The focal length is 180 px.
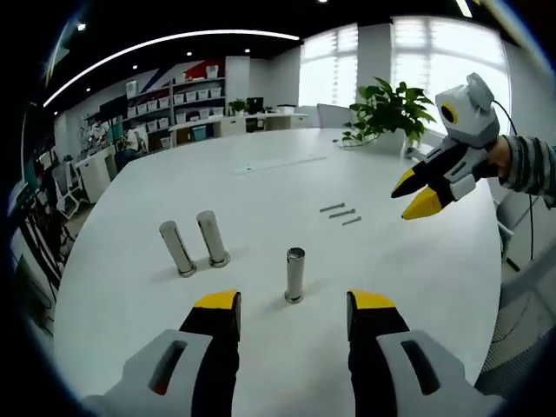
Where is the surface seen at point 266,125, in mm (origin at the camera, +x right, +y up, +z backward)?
(-510, 1908, -3703)

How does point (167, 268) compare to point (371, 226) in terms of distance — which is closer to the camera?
point (167, 268)

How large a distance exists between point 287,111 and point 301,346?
3.946 m

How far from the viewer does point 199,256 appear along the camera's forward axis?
20.7cm

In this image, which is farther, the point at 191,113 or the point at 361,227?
the point at 191,113

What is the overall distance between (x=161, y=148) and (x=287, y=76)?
384.2 centimetres

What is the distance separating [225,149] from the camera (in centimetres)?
65.7

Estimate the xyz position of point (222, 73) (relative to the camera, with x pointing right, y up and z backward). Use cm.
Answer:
(-188.0, 392.2, -384.2)

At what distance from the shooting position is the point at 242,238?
0.789 feet

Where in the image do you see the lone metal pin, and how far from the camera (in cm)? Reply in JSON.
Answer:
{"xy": [295, 274], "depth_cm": 14.1}

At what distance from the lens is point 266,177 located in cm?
41.5

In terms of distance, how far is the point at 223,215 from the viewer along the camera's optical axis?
284 millimetres

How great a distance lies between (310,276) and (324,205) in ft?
0.511

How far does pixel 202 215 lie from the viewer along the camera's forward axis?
170 mm

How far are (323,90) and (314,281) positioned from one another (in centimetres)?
395.8

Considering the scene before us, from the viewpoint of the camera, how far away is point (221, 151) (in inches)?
25.07

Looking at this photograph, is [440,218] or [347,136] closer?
[440,218]

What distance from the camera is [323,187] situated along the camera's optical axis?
378 mm
